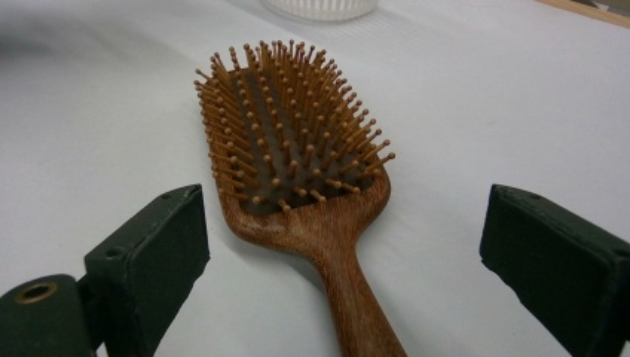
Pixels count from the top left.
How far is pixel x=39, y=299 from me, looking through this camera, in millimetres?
55 millimetres
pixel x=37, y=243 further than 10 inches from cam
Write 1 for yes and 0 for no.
0
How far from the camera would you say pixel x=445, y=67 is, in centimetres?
25.1 centimetres
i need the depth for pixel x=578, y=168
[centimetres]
18.9 centimetres
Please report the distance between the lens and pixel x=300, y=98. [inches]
7.3 inches
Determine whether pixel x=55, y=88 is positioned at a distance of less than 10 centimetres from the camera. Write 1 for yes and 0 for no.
0
